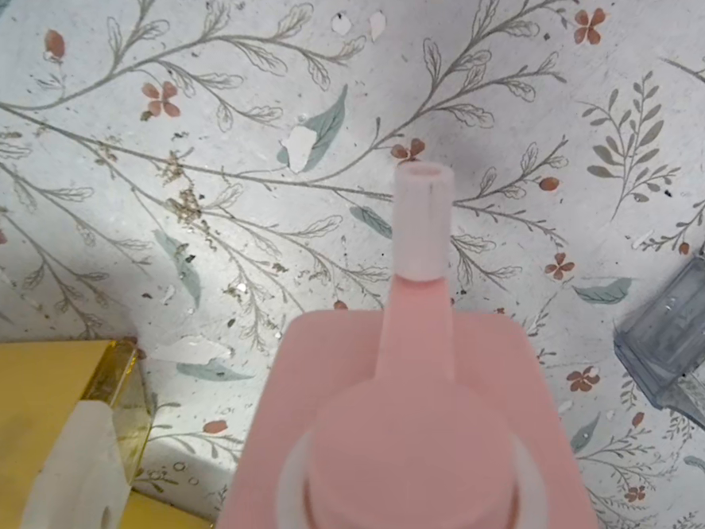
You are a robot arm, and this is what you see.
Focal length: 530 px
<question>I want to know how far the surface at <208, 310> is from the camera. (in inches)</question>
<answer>8.9</answer>
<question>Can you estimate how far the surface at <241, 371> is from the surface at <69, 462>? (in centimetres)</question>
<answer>7.4</answer>
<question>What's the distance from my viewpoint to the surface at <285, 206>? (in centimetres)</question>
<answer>20.4</answer>
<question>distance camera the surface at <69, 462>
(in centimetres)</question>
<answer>18.3</answer>
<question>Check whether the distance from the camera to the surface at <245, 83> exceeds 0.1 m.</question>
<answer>yes</answer>
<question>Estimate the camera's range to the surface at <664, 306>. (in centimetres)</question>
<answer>22.7</answer>
